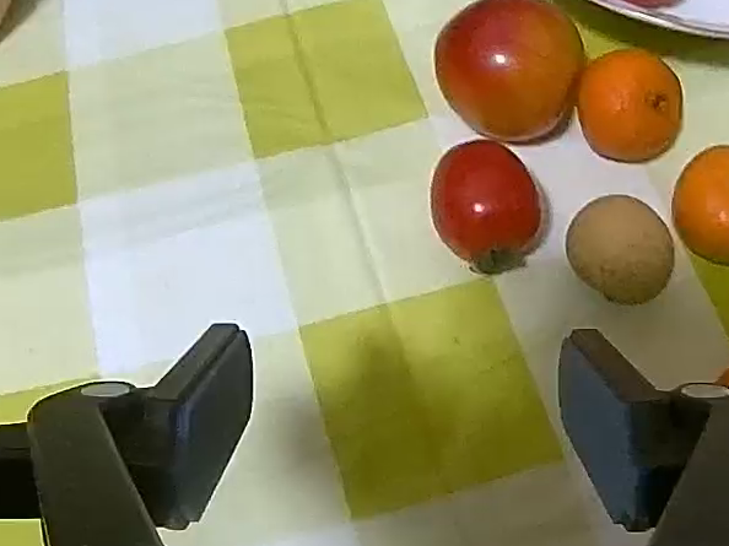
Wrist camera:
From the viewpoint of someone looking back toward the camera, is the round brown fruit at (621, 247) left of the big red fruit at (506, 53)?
Yes.
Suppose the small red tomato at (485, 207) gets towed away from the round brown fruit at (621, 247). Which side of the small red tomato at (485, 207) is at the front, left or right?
Left.
